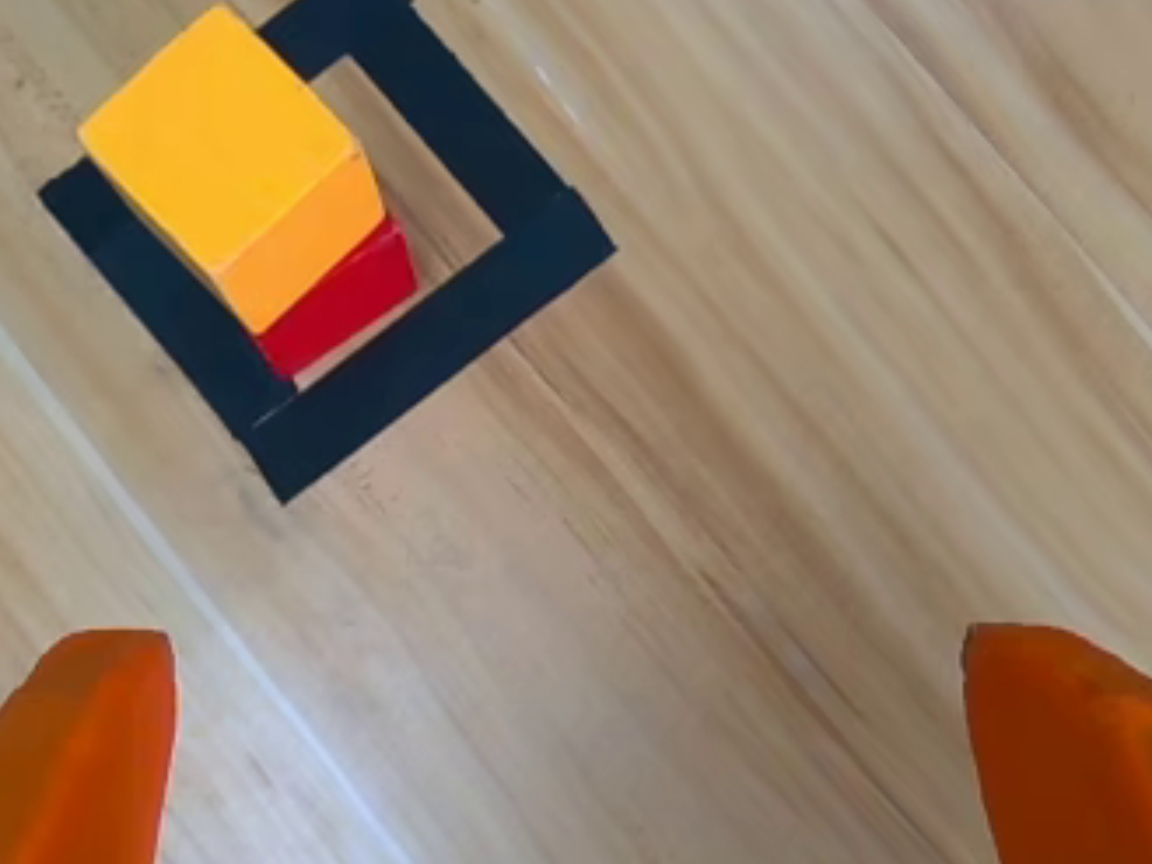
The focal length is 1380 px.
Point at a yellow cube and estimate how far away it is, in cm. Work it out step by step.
Pixel: (218, 141)
Edges: (148, 68), (332, 265)
Apparent span = sqrt((332 - 148)^2 + (265 - 68)^2) = 270 px
Actual span: about 5.1 cm
Depth = focal length * actual span / apparent span = 1380 * 5.1 / 270 = 26.1 cm
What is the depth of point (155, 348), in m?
0.336
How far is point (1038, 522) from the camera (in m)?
0.324
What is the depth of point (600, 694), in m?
0.324
